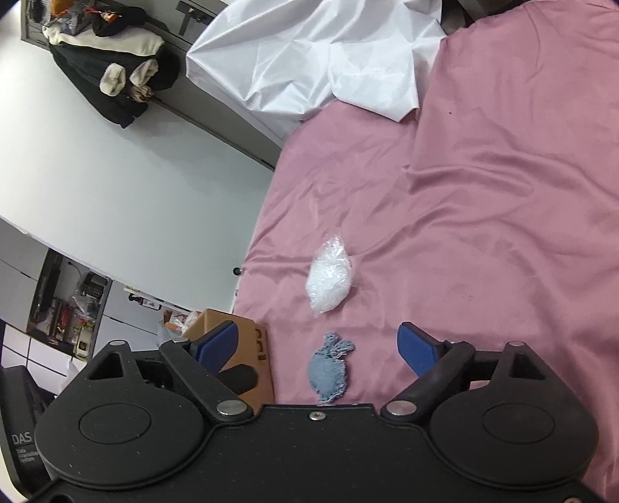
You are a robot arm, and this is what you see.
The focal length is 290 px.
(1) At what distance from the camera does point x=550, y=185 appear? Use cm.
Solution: 15
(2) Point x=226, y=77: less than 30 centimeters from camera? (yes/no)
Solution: No.
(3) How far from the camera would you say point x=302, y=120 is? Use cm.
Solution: 58
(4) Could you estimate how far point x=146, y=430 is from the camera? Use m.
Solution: 0.04
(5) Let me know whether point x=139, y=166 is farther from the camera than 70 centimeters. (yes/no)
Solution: Yes.
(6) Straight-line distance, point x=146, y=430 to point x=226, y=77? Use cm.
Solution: 71
